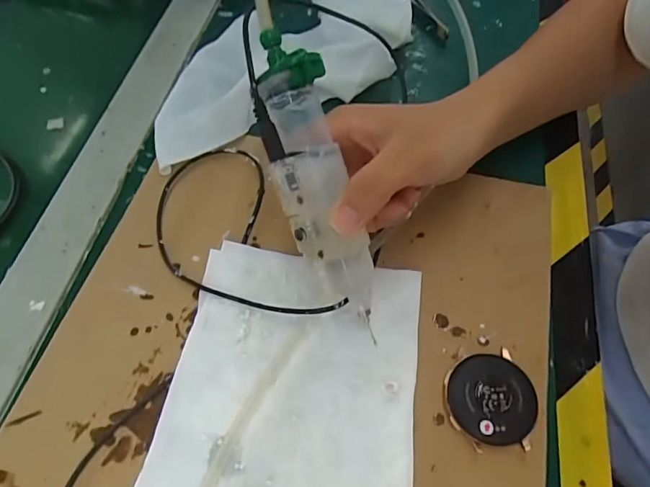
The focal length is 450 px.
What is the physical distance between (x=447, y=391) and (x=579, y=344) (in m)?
0.079

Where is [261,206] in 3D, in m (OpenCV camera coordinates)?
(-0.038, -0.023, 0.277)

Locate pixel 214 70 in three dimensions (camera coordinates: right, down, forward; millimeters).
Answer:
(-86, -134, 352)

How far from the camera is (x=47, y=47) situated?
0.513 meters

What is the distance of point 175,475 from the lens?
0.216m

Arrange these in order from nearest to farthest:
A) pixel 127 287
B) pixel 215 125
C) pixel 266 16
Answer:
pixel 266 16
pixel 127 287
pixel 215 125

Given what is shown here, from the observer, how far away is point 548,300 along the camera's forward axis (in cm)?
25.4

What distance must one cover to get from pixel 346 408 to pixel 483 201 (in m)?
0.154

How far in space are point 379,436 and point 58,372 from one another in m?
0.174

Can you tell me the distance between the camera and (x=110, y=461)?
22.2cm

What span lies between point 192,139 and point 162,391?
16.7 cm

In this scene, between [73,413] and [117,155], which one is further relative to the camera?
[117,155]

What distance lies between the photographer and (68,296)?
27.0cm

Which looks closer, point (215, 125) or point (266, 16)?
point (266, 16)

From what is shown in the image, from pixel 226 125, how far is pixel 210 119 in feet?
0.042

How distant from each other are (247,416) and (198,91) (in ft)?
0.768

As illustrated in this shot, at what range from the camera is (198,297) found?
26.2 centimetres

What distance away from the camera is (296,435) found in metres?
0.222

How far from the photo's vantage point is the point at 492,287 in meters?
0.260

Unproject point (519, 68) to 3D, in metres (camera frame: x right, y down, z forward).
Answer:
(0.116, -0.104, 0.270)

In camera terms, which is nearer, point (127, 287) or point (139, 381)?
point (139, 381)

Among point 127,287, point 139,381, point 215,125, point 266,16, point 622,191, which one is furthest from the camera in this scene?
point 622,191

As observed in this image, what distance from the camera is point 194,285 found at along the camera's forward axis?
265 mm
